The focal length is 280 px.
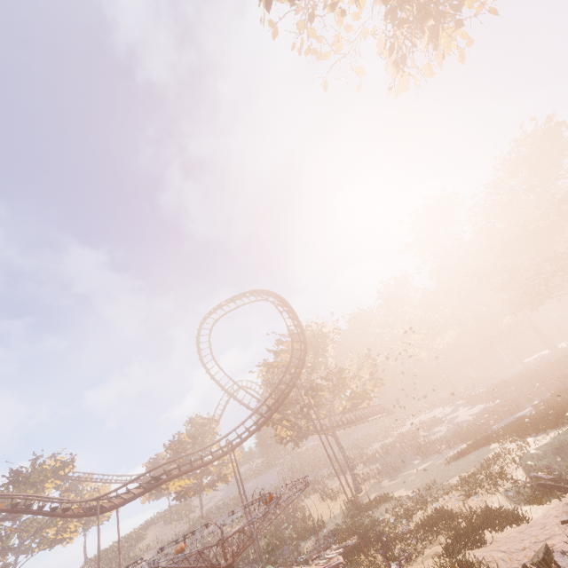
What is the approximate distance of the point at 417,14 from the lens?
15.5 metres

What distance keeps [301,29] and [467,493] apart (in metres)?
24.7

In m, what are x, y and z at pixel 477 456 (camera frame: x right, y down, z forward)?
(13.57, 12.14, 19.97)

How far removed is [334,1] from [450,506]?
27.2 meters

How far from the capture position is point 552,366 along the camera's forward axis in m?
40.8

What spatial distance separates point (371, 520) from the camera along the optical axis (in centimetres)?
1736

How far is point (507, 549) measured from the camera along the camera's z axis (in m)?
8.59

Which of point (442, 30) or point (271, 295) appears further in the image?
point (271, 295)

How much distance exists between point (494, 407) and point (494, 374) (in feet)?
90.5

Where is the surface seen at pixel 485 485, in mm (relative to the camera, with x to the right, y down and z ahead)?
(9661, 9661, 13648)

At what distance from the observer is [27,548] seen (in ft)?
141

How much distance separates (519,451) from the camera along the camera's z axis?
14.3 m

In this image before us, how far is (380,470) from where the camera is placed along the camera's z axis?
106 ft

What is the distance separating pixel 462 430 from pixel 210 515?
4250cm

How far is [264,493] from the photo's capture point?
1215 centimetres

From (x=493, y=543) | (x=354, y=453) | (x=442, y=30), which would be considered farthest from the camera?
(x=354, y=453)

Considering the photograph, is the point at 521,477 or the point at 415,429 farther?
the point at 415,429

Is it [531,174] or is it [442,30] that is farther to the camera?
[531,174]

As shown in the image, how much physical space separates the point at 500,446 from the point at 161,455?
6505cm

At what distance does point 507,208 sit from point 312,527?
5900cm

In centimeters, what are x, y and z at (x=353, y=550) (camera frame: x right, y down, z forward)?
(363, 1388, 1478)

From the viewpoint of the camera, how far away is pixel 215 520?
46719 millimetres

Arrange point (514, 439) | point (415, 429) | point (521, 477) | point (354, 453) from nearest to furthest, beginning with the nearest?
point (521, 477), point (514, 439), point (415, 429), point (354, 453)
